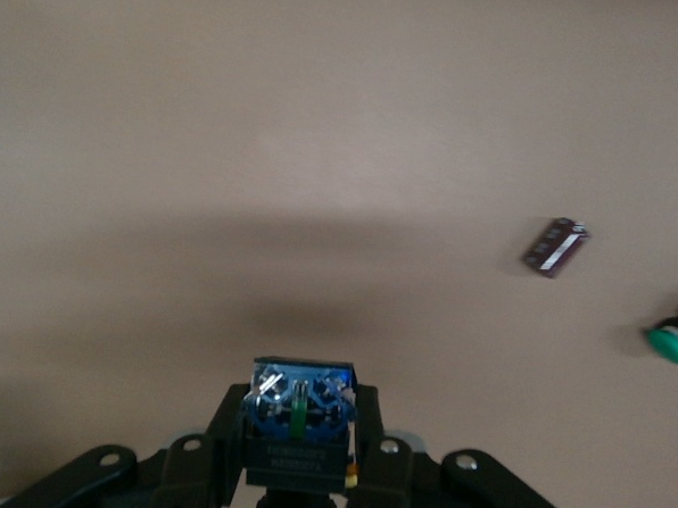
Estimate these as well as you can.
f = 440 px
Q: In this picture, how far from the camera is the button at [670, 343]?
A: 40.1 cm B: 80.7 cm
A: A
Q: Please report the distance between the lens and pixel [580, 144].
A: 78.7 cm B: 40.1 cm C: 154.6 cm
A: B
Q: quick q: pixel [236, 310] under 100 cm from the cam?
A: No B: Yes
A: B
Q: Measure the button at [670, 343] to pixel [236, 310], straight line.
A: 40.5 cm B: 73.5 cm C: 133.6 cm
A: A
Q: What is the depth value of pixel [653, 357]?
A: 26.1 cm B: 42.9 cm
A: B
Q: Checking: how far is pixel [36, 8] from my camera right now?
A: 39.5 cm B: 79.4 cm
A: A
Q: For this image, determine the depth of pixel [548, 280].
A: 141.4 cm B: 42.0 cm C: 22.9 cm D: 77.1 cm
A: B
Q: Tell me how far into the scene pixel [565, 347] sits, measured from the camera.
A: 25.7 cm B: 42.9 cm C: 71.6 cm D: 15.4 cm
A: B
